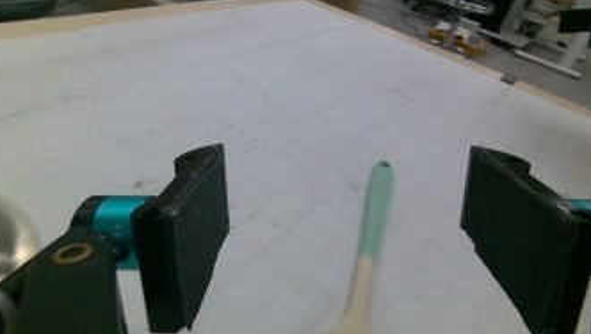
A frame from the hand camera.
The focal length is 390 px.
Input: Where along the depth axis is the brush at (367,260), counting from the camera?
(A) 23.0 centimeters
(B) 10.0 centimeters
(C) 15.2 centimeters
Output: A
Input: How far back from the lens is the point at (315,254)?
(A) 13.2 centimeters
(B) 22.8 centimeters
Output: B
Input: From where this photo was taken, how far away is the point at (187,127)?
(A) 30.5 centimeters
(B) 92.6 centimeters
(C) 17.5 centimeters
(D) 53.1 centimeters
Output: A
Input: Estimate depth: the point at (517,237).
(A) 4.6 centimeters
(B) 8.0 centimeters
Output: B
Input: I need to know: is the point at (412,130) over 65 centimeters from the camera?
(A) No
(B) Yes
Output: A
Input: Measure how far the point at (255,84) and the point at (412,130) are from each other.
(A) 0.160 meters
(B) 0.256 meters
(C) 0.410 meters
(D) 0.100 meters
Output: A
